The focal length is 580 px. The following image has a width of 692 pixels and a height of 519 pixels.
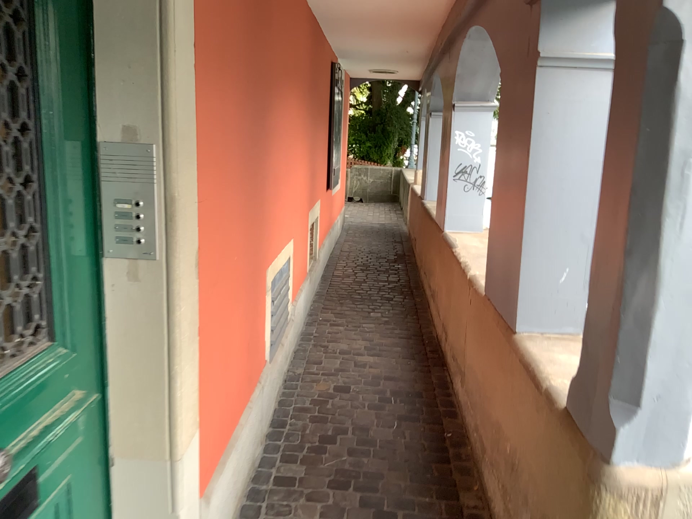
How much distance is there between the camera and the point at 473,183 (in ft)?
13.6

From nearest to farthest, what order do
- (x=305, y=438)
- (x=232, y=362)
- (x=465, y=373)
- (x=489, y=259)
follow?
(x=232, y=362) → (x=489, y=259) → (x=305, y=438) → (x=465, y=373)

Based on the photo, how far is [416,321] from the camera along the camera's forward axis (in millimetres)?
4438

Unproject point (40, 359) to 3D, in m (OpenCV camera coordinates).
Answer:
(-0.59, 0.20, 1.14)

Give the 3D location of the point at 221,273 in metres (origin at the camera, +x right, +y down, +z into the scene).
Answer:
(-0.38, 0.04, 1.84)

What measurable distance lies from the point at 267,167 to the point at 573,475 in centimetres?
176

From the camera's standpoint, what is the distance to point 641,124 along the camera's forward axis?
1.17 metres

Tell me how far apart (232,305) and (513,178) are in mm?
1112

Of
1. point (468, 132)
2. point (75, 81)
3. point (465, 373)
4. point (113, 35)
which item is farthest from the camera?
point (468, 132)

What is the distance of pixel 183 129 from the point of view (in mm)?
1426

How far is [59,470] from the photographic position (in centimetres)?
124

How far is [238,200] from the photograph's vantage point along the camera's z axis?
2023mm

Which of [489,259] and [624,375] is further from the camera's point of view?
[489,259]

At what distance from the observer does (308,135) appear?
4184 millimetres

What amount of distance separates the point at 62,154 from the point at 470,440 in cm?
217

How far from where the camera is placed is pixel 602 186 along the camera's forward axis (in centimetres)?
132

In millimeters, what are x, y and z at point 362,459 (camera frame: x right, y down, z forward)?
(96, 879, 2543)

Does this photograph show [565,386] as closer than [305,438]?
Yes

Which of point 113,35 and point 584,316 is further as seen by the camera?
point 584,316

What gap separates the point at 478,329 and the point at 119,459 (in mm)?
1695

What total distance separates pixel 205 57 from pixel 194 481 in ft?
3.87

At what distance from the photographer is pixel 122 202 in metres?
1.40

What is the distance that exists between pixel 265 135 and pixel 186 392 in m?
1.30
